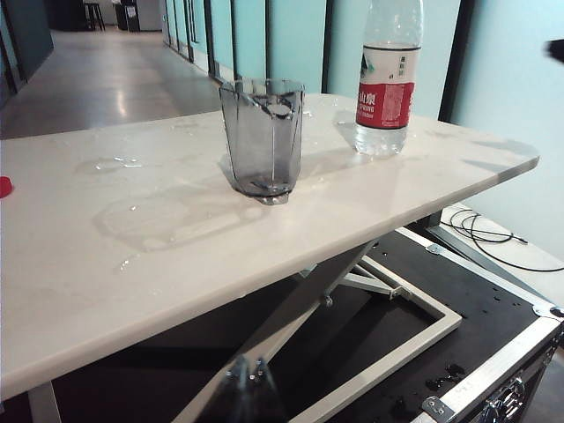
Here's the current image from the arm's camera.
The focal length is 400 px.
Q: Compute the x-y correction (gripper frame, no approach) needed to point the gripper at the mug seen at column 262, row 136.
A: 0.7 inches left and 1.3 inches down
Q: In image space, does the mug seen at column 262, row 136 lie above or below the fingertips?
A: Above
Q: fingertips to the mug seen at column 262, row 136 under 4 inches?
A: No
